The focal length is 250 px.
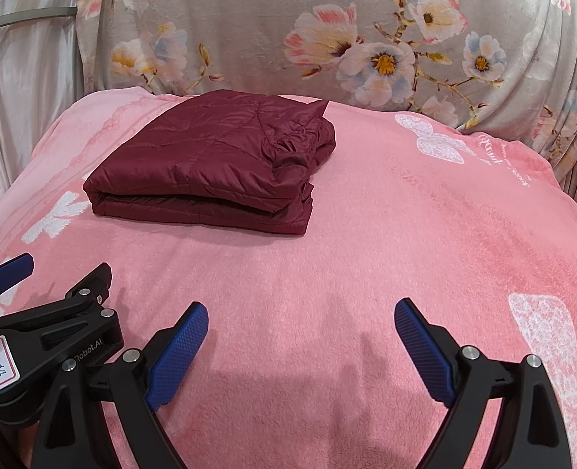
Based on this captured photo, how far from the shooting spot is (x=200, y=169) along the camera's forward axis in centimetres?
19.0

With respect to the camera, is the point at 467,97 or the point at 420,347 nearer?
the point at 420,347

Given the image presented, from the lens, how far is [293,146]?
0.784 feet

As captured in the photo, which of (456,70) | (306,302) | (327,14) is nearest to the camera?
(306,302)

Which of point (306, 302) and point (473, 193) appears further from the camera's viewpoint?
point (473, 193)

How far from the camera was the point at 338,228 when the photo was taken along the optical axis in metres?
0.232

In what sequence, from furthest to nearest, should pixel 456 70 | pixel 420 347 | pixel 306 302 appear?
pixel 456 70
pixel 306 302
pixel 420 347

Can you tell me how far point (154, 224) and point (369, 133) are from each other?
0.414 m

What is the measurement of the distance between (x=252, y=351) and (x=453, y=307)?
0.151m

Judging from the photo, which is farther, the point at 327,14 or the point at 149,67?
the point at 149,67

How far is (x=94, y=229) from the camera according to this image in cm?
21.7

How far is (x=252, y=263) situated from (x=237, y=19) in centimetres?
60.7

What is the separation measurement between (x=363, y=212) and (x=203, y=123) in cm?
21.1

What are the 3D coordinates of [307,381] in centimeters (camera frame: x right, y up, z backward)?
(1.0, -8.3, -12.4)

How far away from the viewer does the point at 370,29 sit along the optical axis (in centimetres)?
44.1

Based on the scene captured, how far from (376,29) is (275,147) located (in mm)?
515

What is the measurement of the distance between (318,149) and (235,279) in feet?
0.802

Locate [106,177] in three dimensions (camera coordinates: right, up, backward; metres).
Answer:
(-0.185, 0.057, -0.202)

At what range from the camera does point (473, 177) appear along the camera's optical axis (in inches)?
13.98

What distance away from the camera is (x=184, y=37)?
476mm

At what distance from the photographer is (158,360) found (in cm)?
6.8

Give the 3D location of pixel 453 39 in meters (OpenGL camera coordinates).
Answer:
(0.426, 0.511, -0.402)

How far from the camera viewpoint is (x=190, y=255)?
0.198 m
